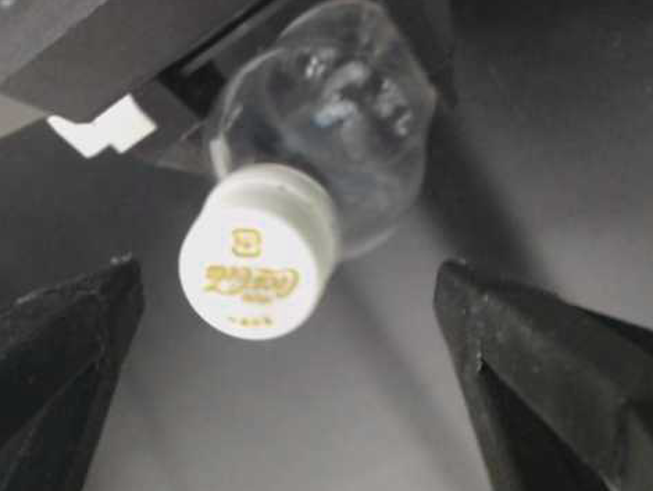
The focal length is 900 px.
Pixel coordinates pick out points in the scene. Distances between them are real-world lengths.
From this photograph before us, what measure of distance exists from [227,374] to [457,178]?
0.484 ft

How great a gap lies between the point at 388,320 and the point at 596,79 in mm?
133

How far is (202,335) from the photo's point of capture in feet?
1.381

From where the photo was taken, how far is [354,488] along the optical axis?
0.442 meters

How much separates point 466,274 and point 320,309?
0.263 m

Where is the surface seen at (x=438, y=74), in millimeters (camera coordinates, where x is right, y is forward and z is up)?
(36, 295, 55)

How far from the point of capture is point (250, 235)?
0.180 meters

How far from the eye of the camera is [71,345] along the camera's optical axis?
0.392ft

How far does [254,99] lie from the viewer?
24.0 cm

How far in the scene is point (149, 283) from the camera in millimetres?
414

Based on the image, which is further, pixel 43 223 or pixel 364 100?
pixel 43 223

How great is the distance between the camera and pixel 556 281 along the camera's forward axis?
1.230 feet

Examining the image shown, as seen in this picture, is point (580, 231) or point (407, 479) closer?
point (580, 231)

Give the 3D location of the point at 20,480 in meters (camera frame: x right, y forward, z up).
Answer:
(-0.041, 0.120, -0.032)

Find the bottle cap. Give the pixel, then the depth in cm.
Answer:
(256, 255), 18.2 cm

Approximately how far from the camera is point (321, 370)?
416mm
